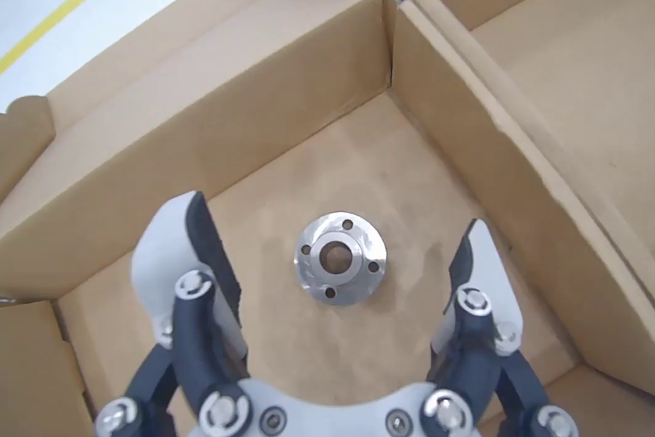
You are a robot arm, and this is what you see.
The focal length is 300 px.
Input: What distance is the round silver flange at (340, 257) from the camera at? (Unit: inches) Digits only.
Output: 6.9
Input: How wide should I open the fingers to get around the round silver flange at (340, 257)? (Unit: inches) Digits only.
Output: 2.2
